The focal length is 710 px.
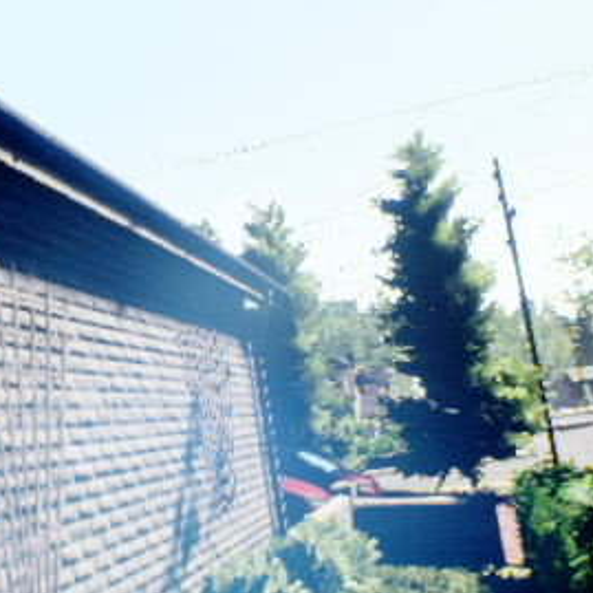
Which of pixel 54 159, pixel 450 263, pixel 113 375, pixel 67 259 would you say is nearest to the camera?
pixel 54 159

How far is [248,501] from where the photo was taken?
7490 mm

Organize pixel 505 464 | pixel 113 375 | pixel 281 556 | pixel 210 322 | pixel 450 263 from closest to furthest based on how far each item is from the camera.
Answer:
1. pixel 113 375
2. pixel 281 556
3. pixel 210 322
4. pixel 450 263
5. pixel 505 464

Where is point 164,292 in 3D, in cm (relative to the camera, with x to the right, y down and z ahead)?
(-122, -3, 631)

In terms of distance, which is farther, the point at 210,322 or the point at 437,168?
the point at 437,168

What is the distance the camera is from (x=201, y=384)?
6712 mm

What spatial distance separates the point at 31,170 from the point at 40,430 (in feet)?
5.14

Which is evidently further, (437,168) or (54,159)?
(437,168)

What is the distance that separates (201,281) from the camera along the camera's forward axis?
743 cm

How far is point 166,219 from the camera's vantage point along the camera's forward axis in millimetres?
5532

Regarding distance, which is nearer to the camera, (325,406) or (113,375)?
(113,375)

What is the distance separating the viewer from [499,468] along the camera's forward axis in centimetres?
3248

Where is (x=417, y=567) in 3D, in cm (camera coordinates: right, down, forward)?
(202, 466, 1205)

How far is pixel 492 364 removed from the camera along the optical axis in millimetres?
23342

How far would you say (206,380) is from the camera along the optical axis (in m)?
6.86

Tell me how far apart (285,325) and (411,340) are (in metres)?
4.36

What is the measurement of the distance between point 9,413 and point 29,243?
3.75 ft

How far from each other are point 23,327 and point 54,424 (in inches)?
24.4

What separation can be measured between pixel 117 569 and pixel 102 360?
1.44 meters

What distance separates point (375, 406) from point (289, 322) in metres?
42.0

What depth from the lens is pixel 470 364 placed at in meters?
23.6

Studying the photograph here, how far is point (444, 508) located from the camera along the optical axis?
1302cm

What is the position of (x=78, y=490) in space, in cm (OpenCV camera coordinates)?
(-137, 122, 421)
